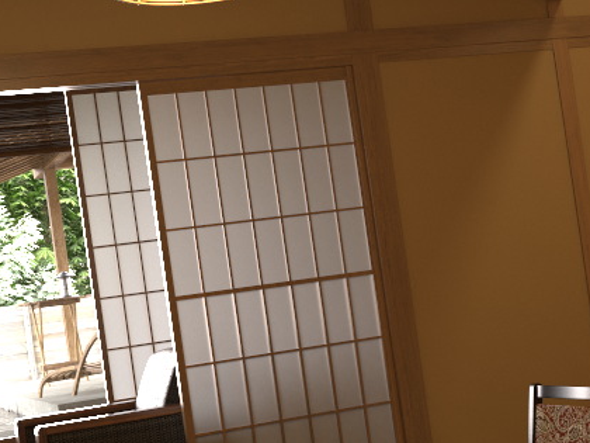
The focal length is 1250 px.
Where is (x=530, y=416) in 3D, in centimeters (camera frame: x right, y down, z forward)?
(77, 64, 404)

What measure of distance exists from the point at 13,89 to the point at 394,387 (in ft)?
6.92

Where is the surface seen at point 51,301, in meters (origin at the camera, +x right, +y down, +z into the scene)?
(-2.07, 0.68, 10.50)

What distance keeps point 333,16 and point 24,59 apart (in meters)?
1.41

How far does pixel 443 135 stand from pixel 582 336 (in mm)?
1172

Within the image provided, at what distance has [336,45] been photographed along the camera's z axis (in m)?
5.64

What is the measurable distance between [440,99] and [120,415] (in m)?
2.06

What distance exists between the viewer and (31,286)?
18088mm

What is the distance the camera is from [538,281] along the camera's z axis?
588 centimetres

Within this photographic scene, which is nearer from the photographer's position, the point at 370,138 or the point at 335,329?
the point at 370,138

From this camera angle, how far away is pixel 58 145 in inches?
273

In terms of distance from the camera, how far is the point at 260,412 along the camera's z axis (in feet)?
28.4

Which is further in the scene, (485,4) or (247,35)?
(485,4)

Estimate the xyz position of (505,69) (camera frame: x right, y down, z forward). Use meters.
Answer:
(0.99, -0.71, 5.94)

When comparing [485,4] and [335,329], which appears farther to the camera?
[335,329]

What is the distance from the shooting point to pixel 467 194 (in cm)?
580

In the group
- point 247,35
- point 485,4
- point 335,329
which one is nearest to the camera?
point 247,35

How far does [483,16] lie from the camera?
593cm

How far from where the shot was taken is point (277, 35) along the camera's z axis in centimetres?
557

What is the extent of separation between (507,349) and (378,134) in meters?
1.17

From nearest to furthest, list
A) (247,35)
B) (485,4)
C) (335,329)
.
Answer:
(247,35) < (485,4) < (335,329)

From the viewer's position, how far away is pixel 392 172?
18.6 feet

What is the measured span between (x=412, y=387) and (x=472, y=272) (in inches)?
24.2
